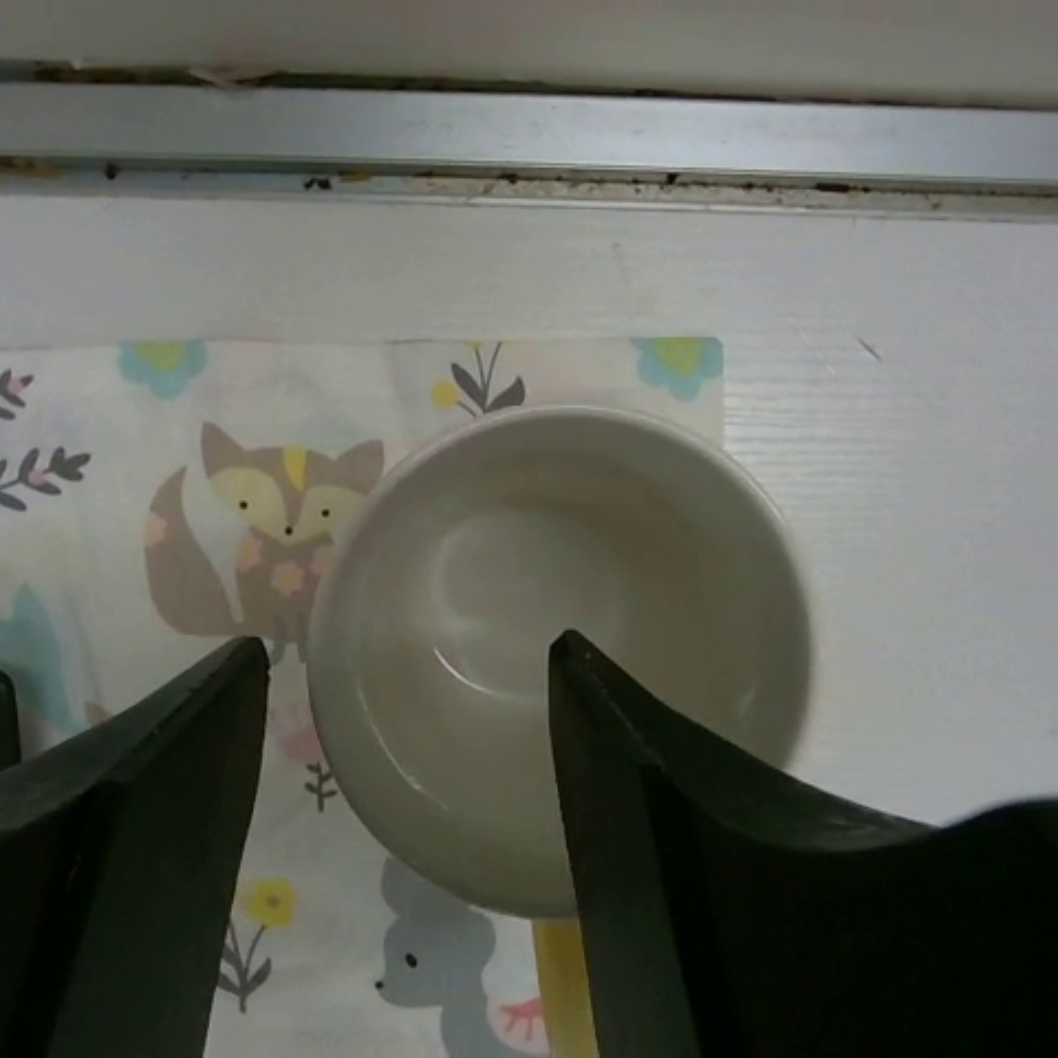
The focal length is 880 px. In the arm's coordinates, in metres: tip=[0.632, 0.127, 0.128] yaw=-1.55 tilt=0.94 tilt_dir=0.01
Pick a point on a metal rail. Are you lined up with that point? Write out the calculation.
Metal rail: at (433, 133)
Going straight down, the gripper lands at: (408, 642)
Error right in the image ≈ 0.007 m
Error up in the image ≈ 0.136 m
Image right, in the arm's axes = (cos(yaw), sin(yaw)) = (cos(-1.55), sin(-1.55)) = (0.021, -1.000)
Image up, in the arm's axes = (-sin(yaw), cos(yaw)) = (1.000, 0.021)
Move = error right × image right + error up × image up = 0.007 × (0.021, -1.000) + 0.136 × (1.000, 0.021) = (0.136, -0.004) m
Goal = tip + move = (0.632, 0.127) + (0.136, -0.004) = (0.768, 0.123) m
Distance to move = √(0.136² + (-0.004)²) = 0.136 m
Lined up (within 0.02 m)? 0.136 ≥ 0.02, so no
